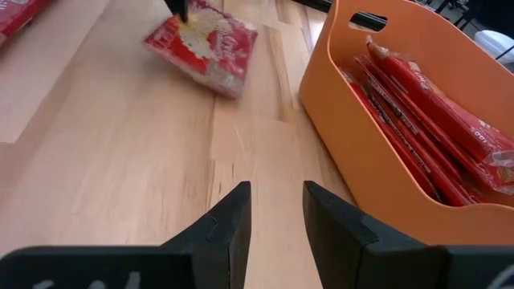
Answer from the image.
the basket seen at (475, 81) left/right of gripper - right
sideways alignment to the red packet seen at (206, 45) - 63 millimetres left
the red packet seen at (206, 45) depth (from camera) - 267 millimetres
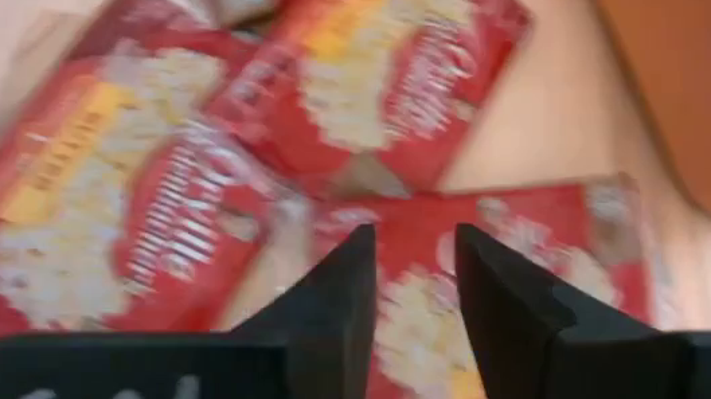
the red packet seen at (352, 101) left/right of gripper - left
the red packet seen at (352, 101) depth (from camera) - 210 millimetres
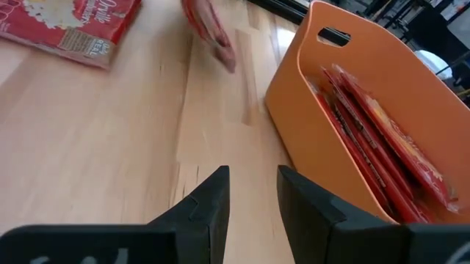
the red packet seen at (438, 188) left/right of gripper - right
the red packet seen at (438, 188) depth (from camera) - 212 millimetres
